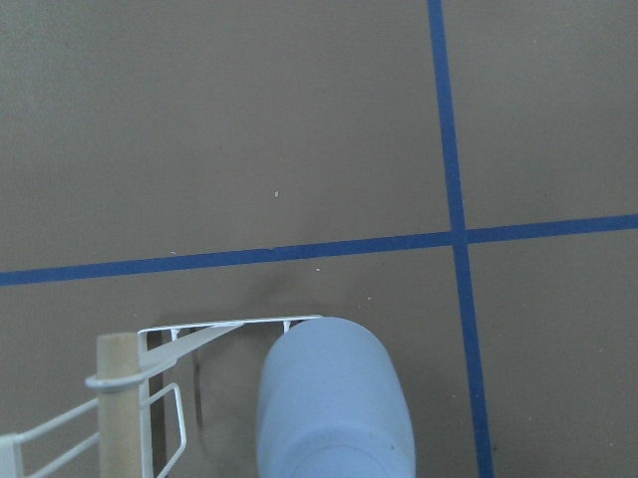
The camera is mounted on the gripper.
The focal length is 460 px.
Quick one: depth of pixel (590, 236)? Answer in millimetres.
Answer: 321mm.
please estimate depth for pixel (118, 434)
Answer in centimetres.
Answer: 15.8cm.
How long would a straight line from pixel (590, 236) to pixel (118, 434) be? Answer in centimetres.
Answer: 31.2cm.
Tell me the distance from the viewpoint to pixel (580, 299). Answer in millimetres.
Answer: 319mm.
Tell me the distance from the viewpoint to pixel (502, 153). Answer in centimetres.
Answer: 32.9cm.
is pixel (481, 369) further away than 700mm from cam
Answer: No.
